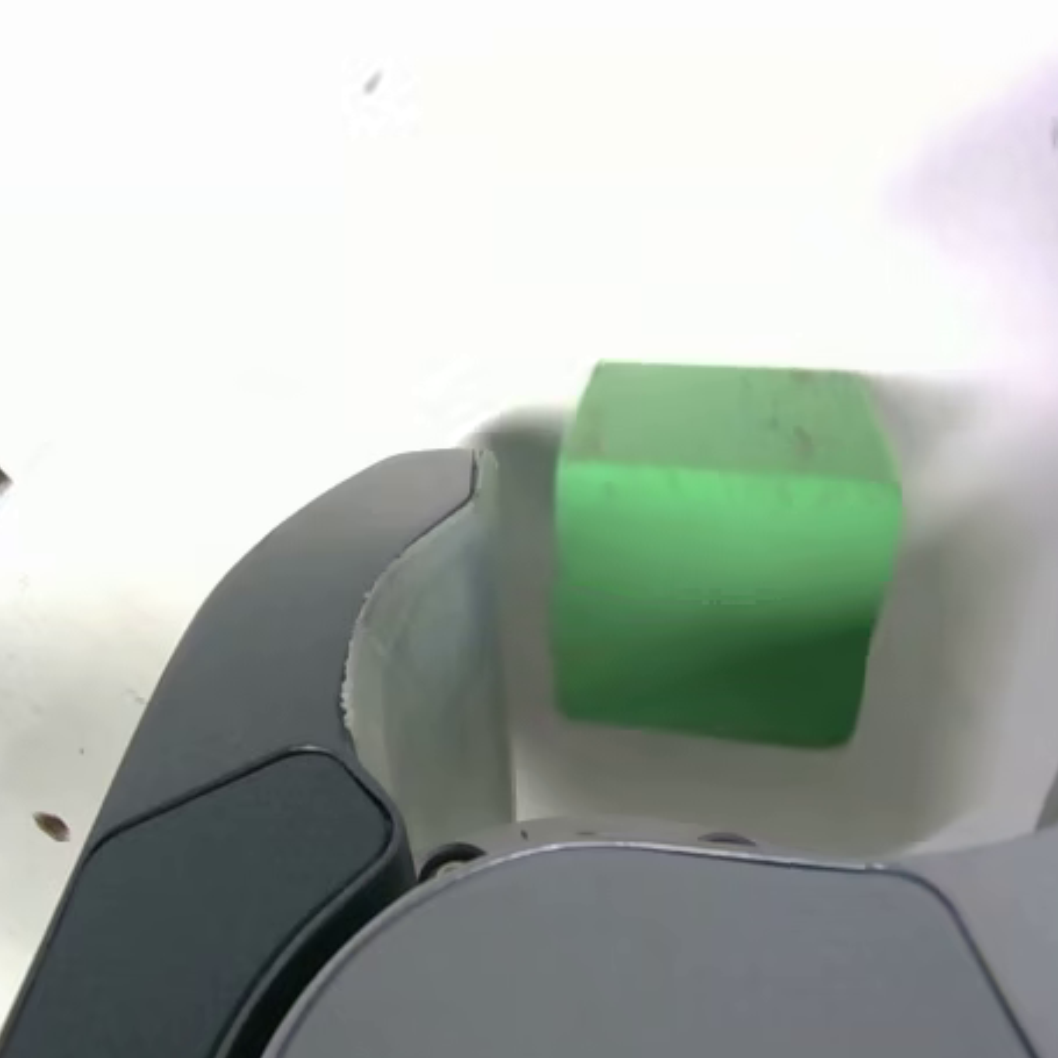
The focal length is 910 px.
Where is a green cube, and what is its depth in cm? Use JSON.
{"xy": [728, 498], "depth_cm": 10.3}
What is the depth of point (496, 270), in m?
0.138
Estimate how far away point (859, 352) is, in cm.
13.2
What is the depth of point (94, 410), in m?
0.167
